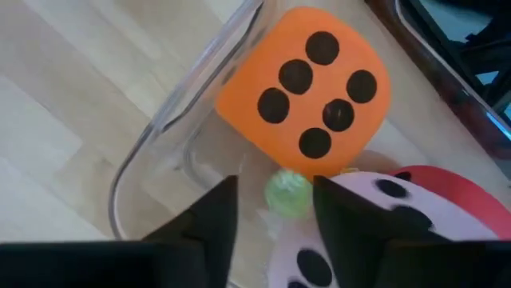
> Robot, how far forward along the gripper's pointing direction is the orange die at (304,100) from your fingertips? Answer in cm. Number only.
3.6
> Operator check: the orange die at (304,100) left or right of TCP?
right
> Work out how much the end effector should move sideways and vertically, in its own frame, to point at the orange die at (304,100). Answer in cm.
right: 1.5 / up: 3.0
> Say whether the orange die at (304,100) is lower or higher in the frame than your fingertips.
higher
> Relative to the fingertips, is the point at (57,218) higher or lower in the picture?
lower
